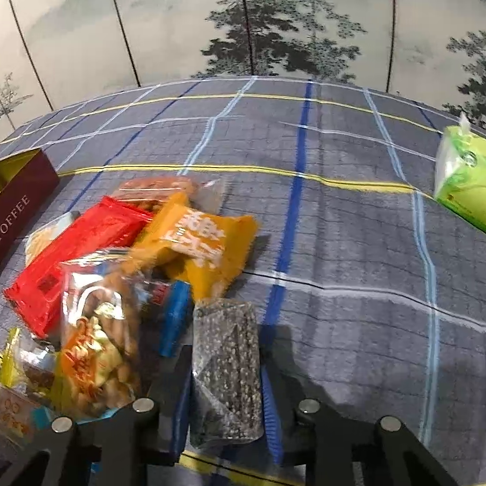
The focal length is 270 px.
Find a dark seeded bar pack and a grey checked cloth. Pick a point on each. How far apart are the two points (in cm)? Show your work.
Dark seeded bar pack: pixel (226, 365), depth: about 10.3 cm
Grey checked cloth: pixel (363, 308), depth: about 14.1 cm
Gap in the image plane: about 8.0 cm
Depth gap = 14.1 - 10.3 = 3.8 cm
Total distance = sqrt(gap in the image plane^2 + depth gap^2) = sqrt(8.0^2 + 3.8^2) = 8.9 cm
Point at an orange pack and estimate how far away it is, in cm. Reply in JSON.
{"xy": [198, 241], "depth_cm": 14.1}
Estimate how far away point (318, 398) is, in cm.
11.9
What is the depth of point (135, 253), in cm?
14.3
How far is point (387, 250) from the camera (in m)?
0.161
